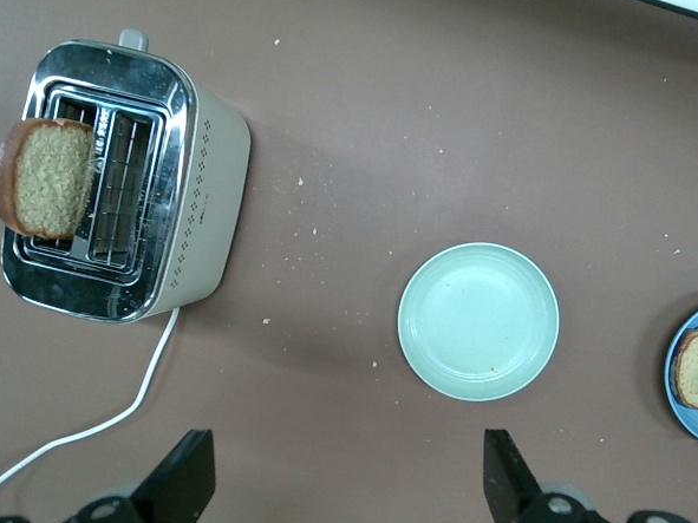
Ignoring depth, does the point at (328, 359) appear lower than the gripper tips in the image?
no
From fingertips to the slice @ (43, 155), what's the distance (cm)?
38
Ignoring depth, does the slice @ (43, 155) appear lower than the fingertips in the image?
no
